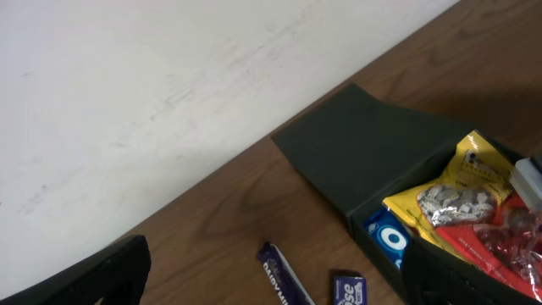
Looking at the image, is the small bar seen at column 347, row 291 situated on the gripper's left or right? right
Quick check: fingertips to the small bar seen at column 347, row 291, along the approach axis, how far? 15.2 centimeters
Based on the hand-eye camera, up or down to aim at the small bar seen at column 347, row 291? down
need to line up on the longer bar seen at column 279, row 280, how much each way right 0.9 centimeters, down 23.1 centimeters
